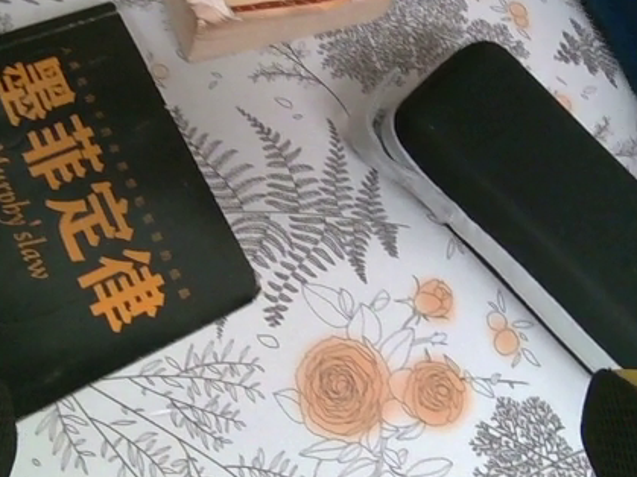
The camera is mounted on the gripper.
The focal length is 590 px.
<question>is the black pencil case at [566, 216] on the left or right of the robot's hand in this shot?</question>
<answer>right</answer>
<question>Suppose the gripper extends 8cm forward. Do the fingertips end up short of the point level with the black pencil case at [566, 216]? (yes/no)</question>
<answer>yes</answer>
